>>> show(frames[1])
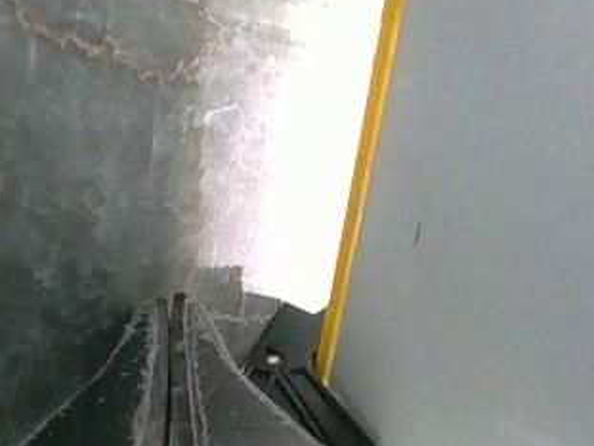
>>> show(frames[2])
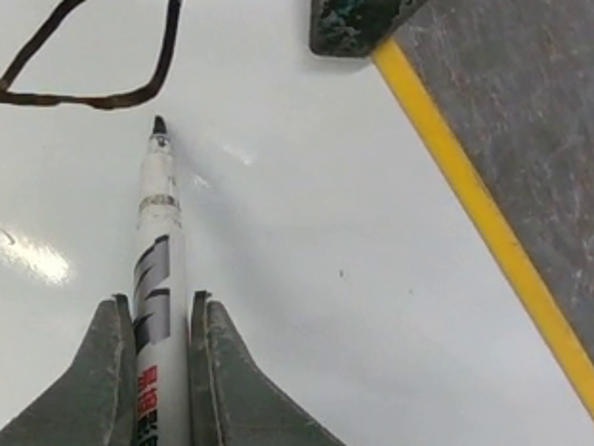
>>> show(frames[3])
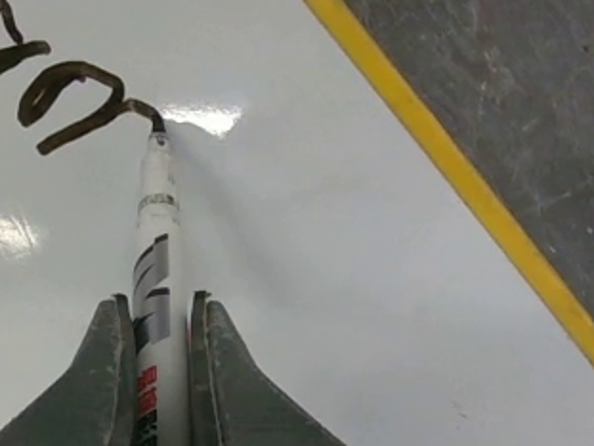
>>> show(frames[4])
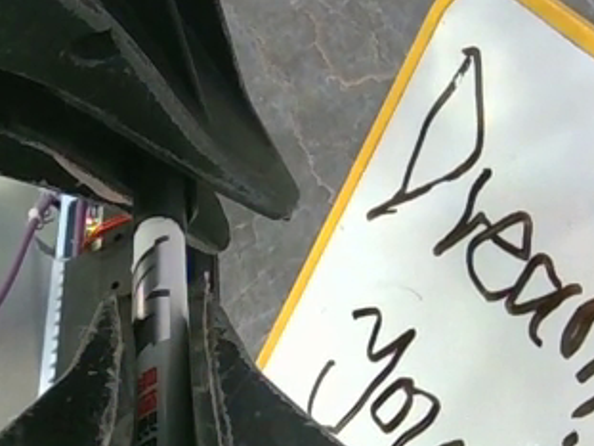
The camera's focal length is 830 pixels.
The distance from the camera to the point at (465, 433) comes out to 27.4 cm.
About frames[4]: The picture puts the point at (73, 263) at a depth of 57.8 cm.
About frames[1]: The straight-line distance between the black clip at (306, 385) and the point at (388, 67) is 9.0 cm.
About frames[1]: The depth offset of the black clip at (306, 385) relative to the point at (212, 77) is 6.9 cm.
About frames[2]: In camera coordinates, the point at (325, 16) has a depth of 16.8 cm.
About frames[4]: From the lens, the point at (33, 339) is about 55.3 cm away.
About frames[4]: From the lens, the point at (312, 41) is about 60.8 cm away.
